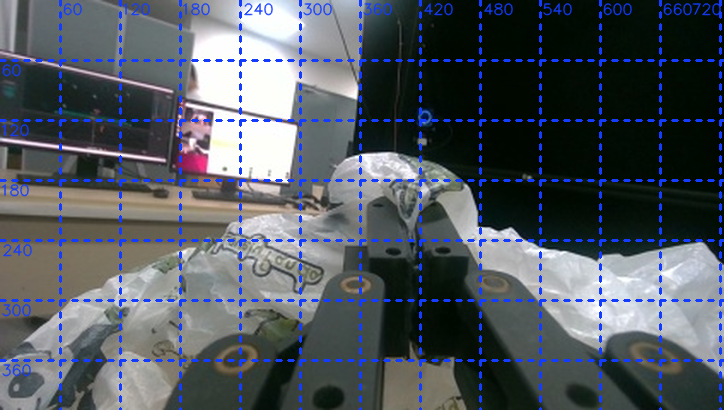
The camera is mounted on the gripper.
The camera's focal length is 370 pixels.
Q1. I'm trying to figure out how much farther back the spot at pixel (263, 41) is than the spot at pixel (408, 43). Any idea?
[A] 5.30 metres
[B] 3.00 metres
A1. B

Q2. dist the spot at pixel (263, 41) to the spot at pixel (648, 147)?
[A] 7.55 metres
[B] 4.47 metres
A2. B

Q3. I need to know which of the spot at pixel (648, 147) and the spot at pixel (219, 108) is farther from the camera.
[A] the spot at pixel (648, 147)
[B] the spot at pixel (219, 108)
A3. B

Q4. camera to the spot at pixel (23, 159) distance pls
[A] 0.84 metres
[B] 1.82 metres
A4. B

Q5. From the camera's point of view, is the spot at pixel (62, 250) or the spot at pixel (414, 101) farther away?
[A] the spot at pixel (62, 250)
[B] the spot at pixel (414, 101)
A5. B

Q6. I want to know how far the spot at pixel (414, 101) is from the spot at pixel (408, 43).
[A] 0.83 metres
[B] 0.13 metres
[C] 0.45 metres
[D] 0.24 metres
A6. D

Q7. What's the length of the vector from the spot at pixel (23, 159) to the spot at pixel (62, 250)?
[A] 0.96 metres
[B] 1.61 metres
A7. A

